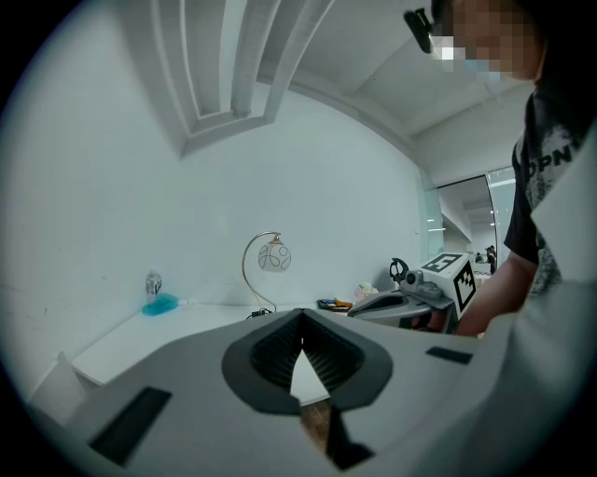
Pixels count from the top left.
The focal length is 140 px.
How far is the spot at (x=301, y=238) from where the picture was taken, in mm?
The spot at (x=301, y=238) sits about 872 millimetres away.
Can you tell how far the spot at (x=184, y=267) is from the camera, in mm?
It's about 618 millimetres away.
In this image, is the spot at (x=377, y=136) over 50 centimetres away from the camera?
yep
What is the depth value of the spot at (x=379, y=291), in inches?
Approximately 44.1 inches.
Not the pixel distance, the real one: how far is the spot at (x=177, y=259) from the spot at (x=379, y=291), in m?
Roughly 1.499 metres in a straight line.
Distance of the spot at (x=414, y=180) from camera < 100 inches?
yep
